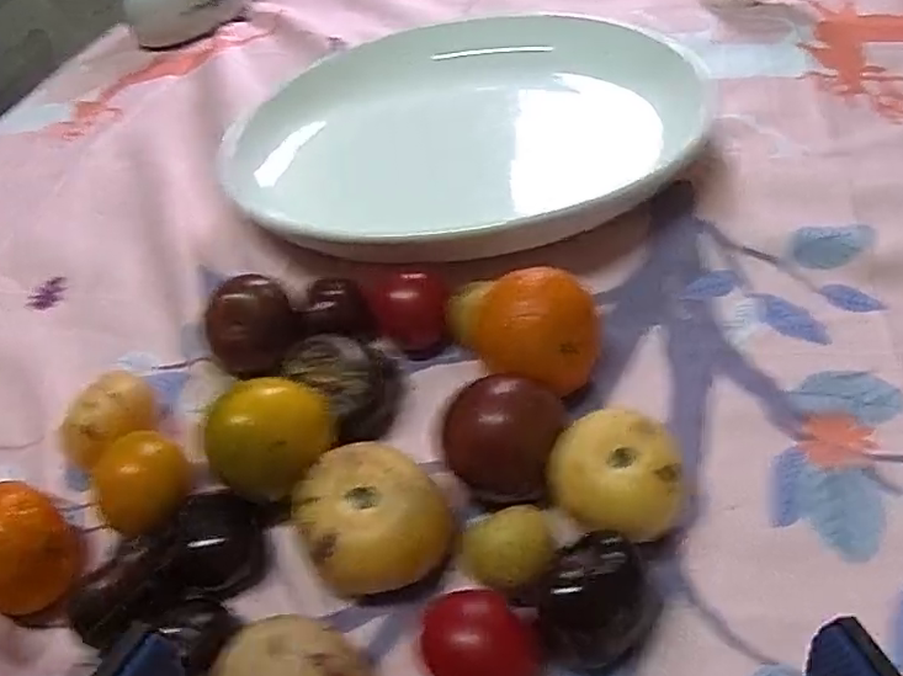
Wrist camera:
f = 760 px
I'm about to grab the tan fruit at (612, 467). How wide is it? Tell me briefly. Roughly 1.5 inches.
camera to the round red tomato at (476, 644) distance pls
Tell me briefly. Somewhere near 7.1 inches.
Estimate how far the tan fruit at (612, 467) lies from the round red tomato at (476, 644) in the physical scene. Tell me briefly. Just about 2.4 inches.
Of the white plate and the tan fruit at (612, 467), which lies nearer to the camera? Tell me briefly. The tan fruit, I think.
